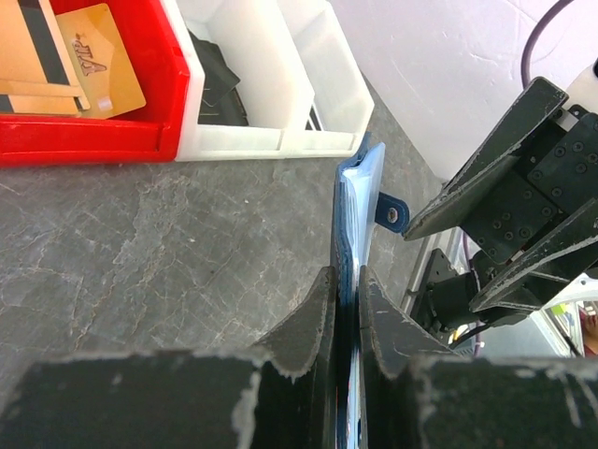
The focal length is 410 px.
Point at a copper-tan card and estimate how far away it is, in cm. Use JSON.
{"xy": [104, 67], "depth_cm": 28.6}
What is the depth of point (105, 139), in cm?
25.6
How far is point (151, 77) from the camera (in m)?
0.285
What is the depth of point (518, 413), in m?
0.031
